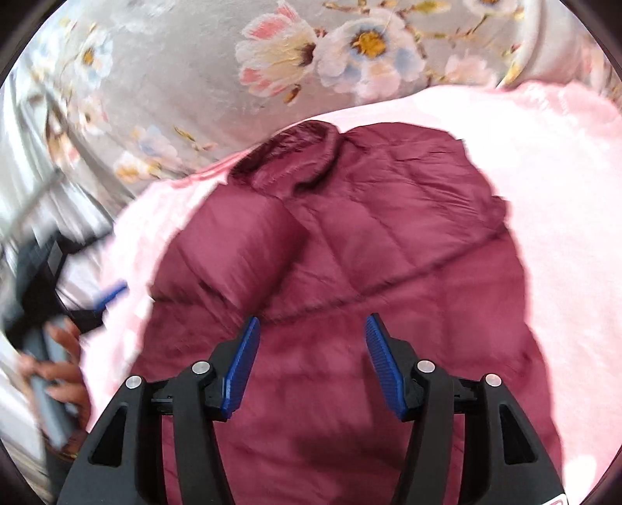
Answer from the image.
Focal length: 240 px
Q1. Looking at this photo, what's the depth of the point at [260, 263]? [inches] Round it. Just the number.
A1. 8

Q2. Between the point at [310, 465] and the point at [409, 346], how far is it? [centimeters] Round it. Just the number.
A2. 11

